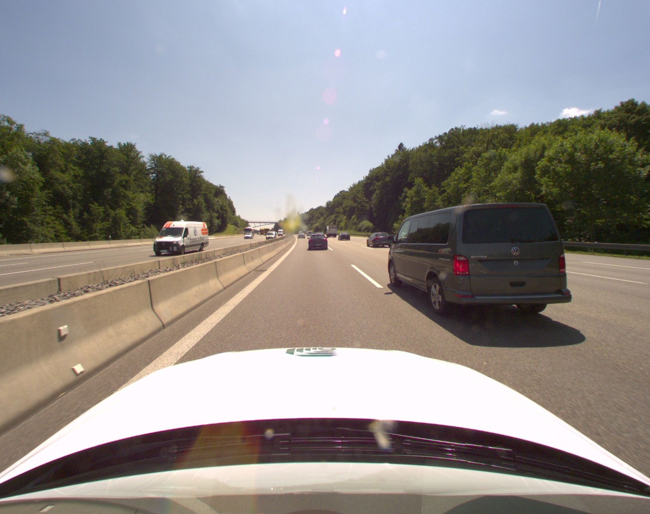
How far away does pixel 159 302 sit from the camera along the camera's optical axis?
5215 mm

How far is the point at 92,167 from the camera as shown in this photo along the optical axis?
231 ft

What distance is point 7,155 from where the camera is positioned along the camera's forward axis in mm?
46891

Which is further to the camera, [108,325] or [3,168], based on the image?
[3,168]

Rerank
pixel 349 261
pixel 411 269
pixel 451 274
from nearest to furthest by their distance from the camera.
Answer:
1. pixel 451 274
2. pixel 411 269
3. pixel 349 261

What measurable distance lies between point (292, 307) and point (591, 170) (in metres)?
30.0

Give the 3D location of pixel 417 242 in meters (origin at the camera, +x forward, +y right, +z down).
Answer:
(7.24, 2.10, -0.33)

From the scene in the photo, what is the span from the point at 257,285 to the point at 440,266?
544 centimetres

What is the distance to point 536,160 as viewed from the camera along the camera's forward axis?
3410 cm

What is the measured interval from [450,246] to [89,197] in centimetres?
8804

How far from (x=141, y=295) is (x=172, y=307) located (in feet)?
2.94

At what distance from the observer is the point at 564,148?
91.0 ft

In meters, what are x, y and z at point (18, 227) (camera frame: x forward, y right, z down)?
(48.81, -51.87, -4.92)

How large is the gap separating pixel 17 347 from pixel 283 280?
758 centimetres

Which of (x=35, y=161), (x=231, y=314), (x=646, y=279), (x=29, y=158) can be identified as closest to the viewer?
(x=231, y=314)

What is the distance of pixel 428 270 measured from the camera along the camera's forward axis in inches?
237

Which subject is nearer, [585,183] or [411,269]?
[411,269]

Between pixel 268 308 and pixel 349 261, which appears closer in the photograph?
pixel 268 308

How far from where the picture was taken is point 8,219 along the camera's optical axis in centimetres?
5085

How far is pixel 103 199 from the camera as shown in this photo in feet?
231

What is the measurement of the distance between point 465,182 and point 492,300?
53.7 meters

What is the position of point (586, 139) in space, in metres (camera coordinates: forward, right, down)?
(25.74, 21.24, -9.46)

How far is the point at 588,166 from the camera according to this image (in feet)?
82.2
